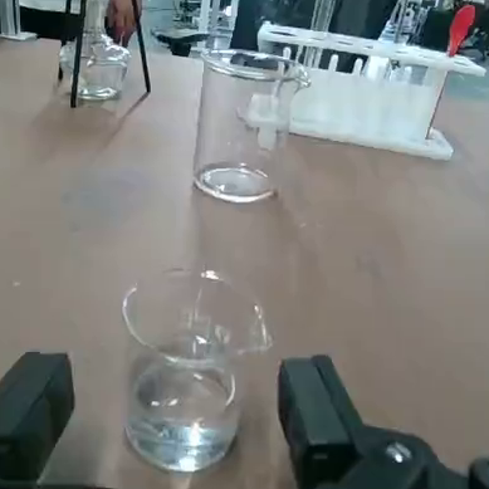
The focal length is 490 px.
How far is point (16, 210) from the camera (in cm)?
32.2
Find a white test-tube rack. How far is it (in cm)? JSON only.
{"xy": [380, 106], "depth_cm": 52.0}
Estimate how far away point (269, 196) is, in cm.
38.4
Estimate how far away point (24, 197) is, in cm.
33.8
